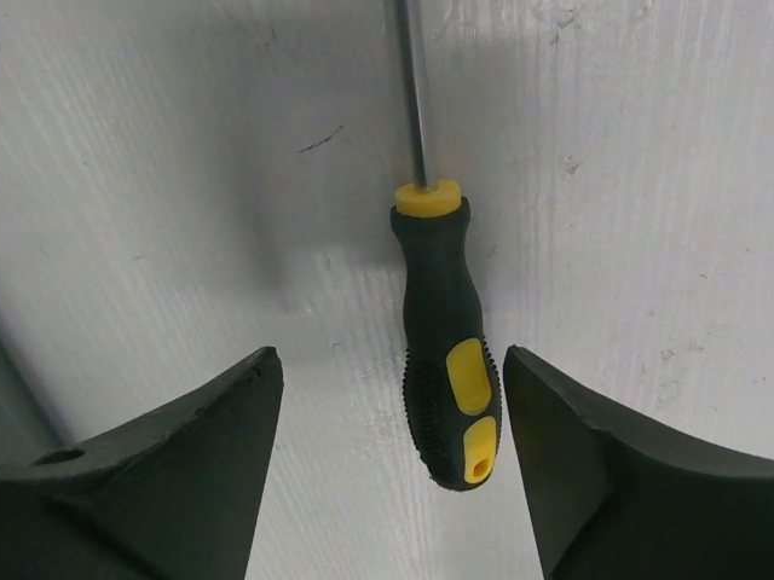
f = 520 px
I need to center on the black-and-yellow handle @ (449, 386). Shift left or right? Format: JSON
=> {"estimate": "right"}
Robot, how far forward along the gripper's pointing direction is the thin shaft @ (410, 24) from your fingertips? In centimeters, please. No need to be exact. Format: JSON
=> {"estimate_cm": 4}
